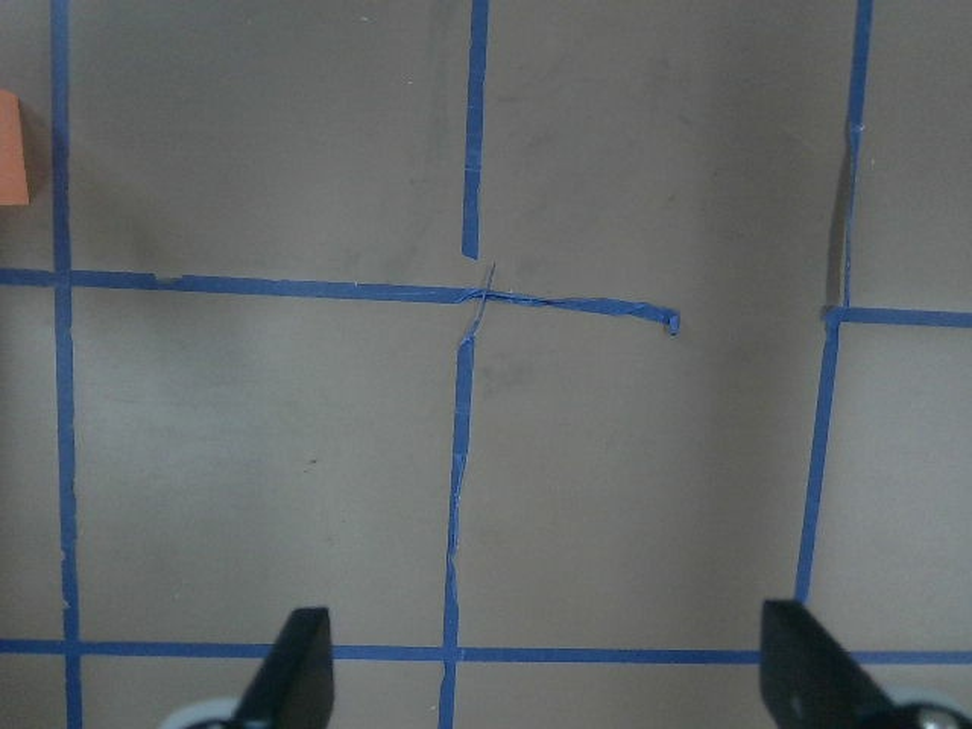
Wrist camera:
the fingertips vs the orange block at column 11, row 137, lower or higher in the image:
lower
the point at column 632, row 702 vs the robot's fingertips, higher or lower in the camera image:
lower
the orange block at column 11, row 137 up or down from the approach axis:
up
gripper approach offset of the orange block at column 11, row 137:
10.0 in
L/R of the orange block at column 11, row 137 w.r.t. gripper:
left
